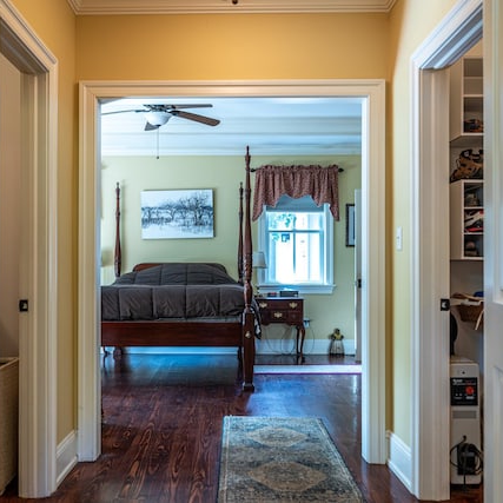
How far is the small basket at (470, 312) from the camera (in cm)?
240.4
